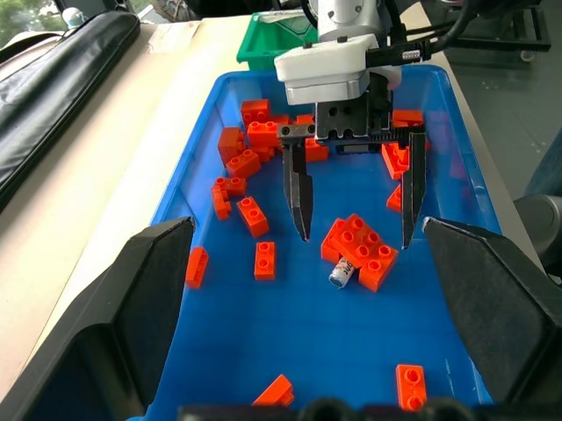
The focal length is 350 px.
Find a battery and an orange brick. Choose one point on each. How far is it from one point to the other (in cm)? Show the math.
Battery: pixel (344, 269), depth ≈ 25.2 cm
Orange brick: pixel (198, 260), depth ≈ 27.1 cm
Difference across the image ≈ 11.1 cm
Depth difference = 27.1 - 25.2 = 1.9 cm
Straight-line distance = sqrt(difference across the image^2 + depth difference^2) = sqrt(11.1^2 + 1.9^2) = 11.3 cm
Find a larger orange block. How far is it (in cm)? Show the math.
Position in the image: (410, 381)
Edges: (397, 388), (424, 385)
Apparent size = sqrt((424 - 397)^2 + (388 - 385)^2) = 27 px
Physical size ≈ 1.6 cm
Depth = focal length * physical size / apparent size = 350 * 1.6 / 27 = 20.7 cm
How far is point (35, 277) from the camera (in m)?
0.294
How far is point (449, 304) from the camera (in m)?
0.085
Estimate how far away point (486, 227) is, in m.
0.209
